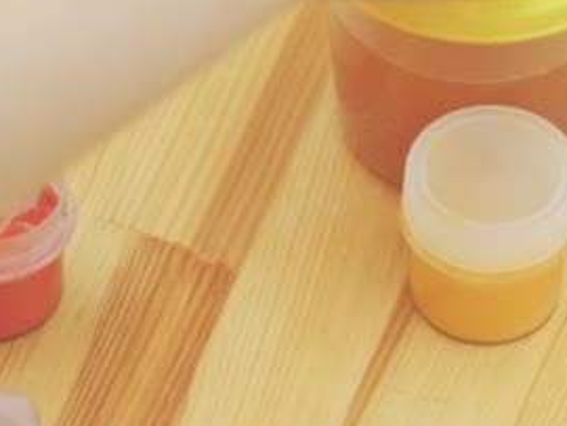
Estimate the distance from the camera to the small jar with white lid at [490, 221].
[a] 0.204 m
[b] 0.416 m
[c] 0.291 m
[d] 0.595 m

d

